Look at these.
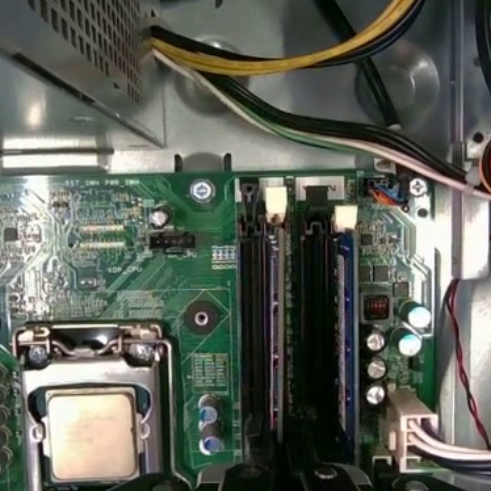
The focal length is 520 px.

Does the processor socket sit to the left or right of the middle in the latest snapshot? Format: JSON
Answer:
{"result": "left"}
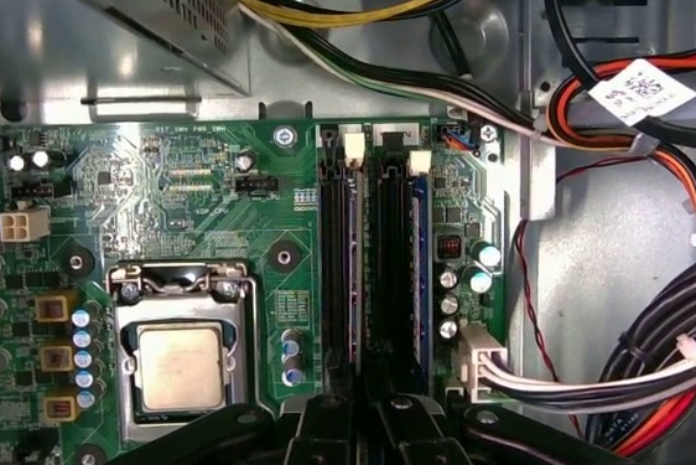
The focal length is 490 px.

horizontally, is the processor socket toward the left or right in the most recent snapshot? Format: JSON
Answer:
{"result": "left"}
